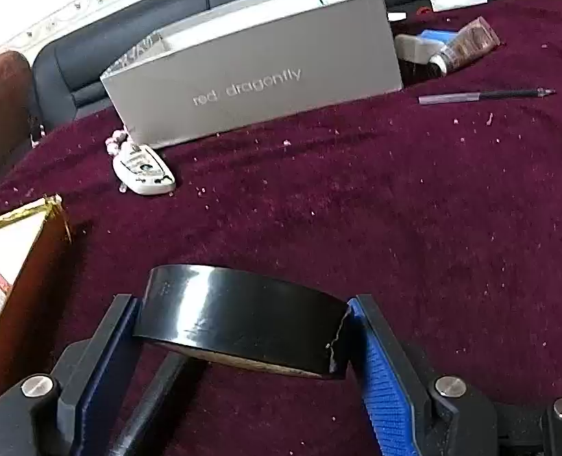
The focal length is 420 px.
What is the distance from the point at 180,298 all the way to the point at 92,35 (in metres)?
1.605

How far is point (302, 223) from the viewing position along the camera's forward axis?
0.934ft

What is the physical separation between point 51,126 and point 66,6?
1.783ft

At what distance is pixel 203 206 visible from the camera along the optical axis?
33.6cm

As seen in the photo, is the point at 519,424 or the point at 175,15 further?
the point at 175,15

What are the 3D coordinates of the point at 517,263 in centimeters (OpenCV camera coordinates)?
(12.8, 2.1, 20.2)

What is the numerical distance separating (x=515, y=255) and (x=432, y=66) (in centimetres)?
23.2

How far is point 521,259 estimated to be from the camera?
20.3cm

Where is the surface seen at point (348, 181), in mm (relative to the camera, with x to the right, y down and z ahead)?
(49, -33, 302)

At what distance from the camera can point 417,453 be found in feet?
0.219

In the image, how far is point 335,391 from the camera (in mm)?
187

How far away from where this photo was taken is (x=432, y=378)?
8.4 centimetres

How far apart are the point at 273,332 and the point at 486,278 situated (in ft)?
0.515

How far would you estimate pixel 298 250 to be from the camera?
0.870 feet

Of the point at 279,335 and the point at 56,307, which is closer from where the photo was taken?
the point at 279,335

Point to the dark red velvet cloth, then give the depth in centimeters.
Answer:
[468,229], 23.3 centimeters

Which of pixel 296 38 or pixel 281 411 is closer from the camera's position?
pixel 281 411

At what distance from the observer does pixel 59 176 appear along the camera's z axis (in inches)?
19.34
